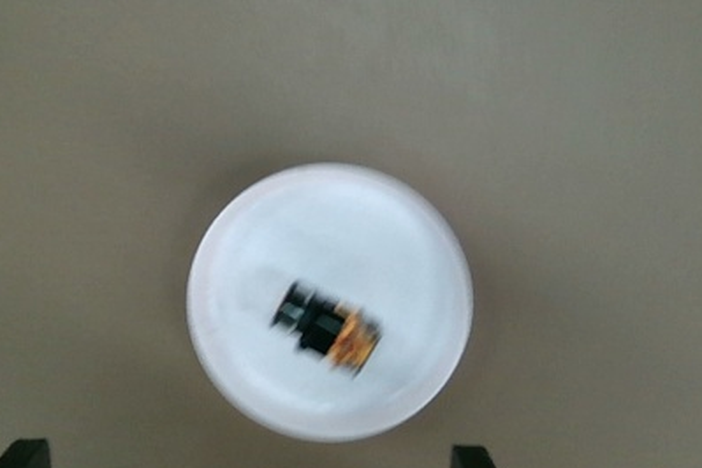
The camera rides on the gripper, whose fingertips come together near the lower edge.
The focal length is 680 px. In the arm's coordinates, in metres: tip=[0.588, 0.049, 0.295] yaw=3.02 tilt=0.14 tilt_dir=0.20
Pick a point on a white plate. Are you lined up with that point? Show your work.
White plate: at (342, 229)
Spot straight below the gripper: (339, 235)
Offset right in the picture ≈ 0.002 m
Offset up in the picture ≈ 0.004 m
Picture right, in the arm's axes = (cos(yaw), sin(yaw)) = (cos(3.02), sin(3.02)) = (-0.993, 0.121)
Picture up, in the arm's axes = (-sin(yaw), cos(yaw)) = (-0.121, -0.993)
Move = offset right × picture right + offset up × picture up = 0.002 × (-0.993, 0.121) + 0.004 × (-0.121, -0.993) = (-0.002, -0.004) m
New position = tip + move = (0.588, 0.049) + (-0.002, -0.004) = (0.586, 0.045) m
Length of the move = √((-0.002)² + (-0.004)²) = 0.004 m
Lined up (within 0.02 m)? 0.004 < 0.02, so yes
